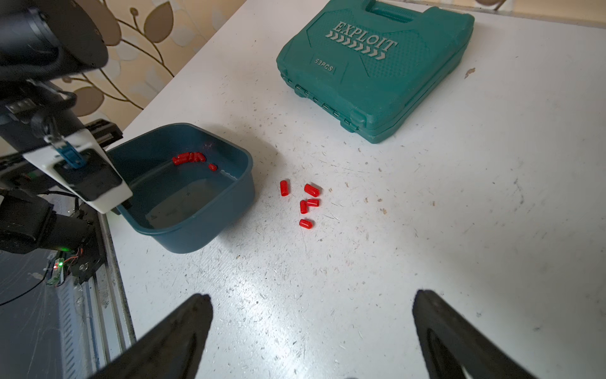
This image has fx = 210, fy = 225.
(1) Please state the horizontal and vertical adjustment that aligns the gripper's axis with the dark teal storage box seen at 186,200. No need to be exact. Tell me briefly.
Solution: Shift 209 millimeters to the left and 94 millimeters down.
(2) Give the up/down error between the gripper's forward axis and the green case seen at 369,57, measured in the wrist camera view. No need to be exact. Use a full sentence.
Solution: According to the wrist camera, the green case sits relative to the claw's center line at 105 millimeters up.
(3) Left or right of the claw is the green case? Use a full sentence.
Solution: Aligning the TCP with the green case requires a shift to the right.
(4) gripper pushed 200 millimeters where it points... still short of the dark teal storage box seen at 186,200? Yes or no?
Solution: yes
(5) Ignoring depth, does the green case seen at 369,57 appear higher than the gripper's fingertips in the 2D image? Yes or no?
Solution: Yes.
